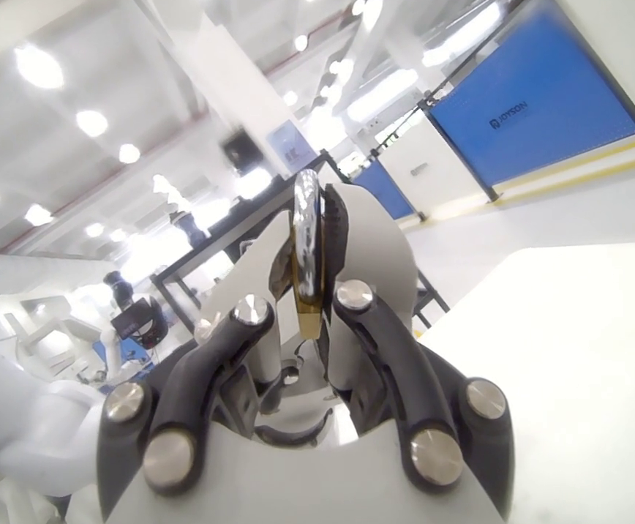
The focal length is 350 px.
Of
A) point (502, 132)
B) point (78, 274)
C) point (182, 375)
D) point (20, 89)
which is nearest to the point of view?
point (182, 375)

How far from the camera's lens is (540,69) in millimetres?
2013

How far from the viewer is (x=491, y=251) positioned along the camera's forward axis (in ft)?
8.146

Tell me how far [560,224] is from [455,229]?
1473 millimetres

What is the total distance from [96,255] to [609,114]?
7574mm

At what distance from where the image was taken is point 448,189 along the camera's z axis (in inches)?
143.07

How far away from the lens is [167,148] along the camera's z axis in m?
5.706

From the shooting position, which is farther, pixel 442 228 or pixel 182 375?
pixel 442 228

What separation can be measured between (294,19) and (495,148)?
12.748 feet

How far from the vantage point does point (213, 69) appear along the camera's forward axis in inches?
147.93

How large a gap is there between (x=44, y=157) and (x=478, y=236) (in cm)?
543.8

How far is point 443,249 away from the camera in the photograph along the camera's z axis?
3.279 metres

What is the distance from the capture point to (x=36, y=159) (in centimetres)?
444.8

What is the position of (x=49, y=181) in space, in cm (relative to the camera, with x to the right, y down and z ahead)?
(-396.3, -116.8, 494.0)

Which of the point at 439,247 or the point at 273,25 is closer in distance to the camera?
the point at 439,247

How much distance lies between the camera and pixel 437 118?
3052 mm

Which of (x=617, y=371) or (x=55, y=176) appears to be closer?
(x=617, y=371)

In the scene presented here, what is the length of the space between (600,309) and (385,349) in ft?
1.529

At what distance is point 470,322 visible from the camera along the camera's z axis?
0.601 m

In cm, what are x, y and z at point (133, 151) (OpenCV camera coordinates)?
(-298.8, -179.4, 545.9)

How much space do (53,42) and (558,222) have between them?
4801mm

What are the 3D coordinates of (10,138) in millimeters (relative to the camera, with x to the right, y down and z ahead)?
(-3712, -1464, 3913)

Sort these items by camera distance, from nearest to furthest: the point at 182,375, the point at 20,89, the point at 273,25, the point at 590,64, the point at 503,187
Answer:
the point at 182,375, the point at 590,64, the point at 503,187, the point at 20,89, the point at 273,25
